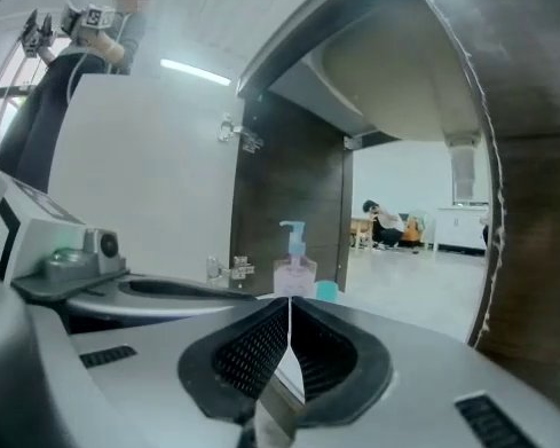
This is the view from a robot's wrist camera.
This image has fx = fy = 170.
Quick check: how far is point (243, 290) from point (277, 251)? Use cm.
12.3 cm
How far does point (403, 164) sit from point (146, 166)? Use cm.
432.3 cm
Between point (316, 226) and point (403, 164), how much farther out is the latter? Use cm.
265.6 cm
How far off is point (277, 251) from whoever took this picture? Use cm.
42.8 cm
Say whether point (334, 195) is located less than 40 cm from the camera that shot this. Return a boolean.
false
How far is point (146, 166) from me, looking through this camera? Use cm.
24.9 cm
